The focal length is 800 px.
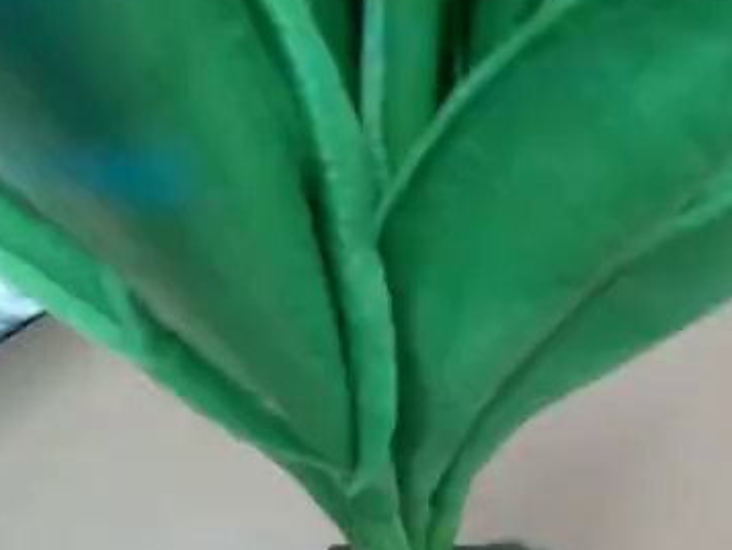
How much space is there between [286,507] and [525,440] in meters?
0.207

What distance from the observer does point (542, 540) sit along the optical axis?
618 mm

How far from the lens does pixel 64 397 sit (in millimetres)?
640

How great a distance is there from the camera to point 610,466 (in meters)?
0.658

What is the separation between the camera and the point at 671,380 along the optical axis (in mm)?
708

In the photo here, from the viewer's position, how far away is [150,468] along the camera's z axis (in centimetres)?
61.7

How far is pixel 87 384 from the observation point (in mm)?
647

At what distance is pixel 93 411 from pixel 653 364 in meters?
0.484

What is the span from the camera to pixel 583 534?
624 mm

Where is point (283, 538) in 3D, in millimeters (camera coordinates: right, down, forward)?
(-62, 200, 600)

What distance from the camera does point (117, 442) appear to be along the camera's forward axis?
62.6 cm

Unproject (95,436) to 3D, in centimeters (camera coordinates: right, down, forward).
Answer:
(-20.4, 12.4, 62.6)

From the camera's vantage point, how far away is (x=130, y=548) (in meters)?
0.585

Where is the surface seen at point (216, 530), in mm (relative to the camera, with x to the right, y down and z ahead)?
(-111, 191, 598)
